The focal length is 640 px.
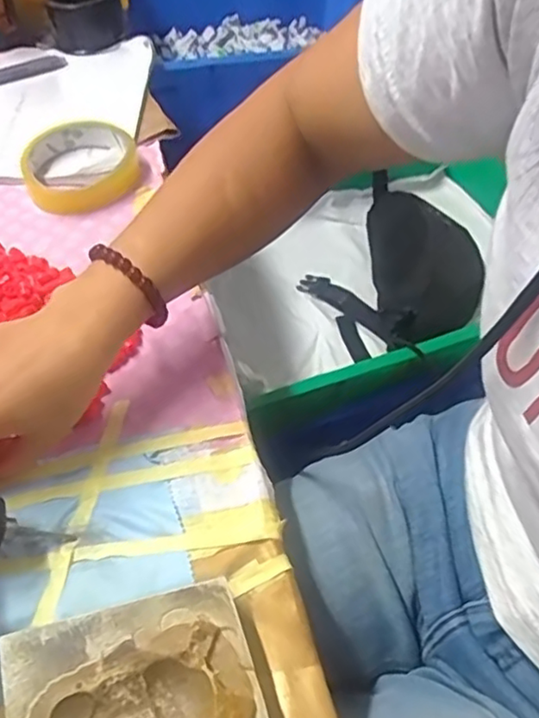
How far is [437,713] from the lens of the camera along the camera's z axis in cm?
35.5

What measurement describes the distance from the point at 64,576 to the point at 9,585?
0.096 ft

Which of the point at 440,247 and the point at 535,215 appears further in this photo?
the point at 440,247

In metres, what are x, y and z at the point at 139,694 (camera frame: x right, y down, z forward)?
(-0.060, 0.155, 0.272)

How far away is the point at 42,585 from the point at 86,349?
13.1 cm

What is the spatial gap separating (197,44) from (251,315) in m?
0.809

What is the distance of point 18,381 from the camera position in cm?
32.2

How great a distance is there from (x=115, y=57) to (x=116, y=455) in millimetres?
511

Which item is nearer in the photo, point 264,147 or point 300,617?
point 300,617

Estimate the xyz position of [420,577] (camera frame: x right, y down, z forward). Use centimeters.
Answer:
(9.7, 14.0, 40.3)

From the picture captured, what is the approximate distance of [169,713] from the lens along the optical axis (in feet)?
0.895

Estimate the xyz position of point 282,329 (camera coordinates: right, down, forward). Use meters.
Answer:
(0.015, -0.036, 0.872)

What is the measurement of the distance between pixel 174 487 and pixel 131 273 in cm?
12.4

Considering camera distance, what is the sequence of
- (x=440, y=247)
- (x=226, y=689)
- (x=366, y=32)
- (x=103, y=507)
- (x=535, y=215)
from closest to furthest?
(x=535, y=215)
(x=226, y=689)
(x=366, y=32)
(x=103, y=507)
(x=440, y=247)

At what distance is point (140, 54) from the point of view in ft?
2.416

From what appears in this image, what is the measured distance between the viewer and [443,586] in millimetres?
391

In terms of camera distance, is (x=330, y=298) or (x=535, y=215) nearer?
(x=535, y=215)

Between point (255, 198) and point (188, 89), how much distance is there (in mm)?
706

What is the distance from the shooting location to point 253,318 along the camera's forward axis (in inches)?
34.23

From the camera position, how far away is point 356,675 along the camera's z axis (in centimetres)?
41.3

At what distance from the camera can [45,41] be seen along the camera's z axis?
27.75 inches

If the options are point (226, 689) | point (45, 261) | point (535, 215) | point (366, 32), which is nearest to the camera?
point (535, 215)

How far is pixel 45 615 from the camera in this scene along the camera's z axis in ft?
1.022
